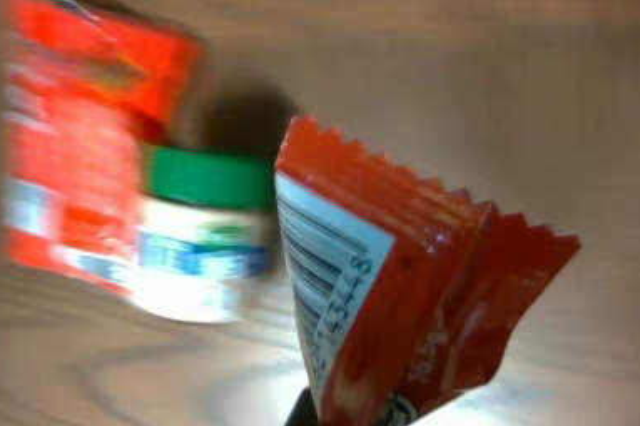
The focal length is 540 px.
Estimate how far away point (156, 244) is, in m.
0.261
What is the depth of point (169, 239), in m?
0.258
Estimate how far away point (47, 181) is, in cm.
31.6
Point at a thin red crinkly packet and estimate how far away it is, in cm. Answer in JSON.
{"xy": [102, 64], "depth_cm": 30.4}
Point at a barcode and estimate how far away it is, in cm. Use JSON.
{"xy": [27, 197], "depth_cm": 32.4}
